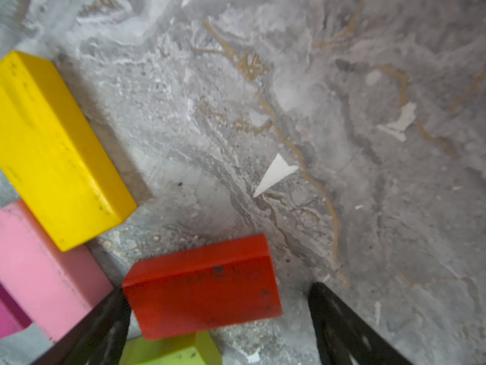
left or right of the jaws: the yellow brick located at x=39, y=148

left

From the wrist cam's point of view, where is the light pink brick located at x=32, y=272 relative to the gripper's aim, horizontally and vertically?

7.5 cm left, 2.1 cm up

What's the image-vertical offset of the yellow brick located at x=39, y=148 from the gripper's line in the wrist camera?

6.6 cm up

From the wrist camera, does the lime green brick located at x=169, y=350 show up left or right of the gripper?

left

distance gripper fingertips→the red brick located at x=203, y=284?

approximately 2.2 cm

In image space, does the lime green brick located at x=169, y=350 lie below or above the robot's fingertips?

below

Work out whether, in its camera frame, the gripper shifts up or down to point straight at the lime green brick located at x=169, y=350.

down

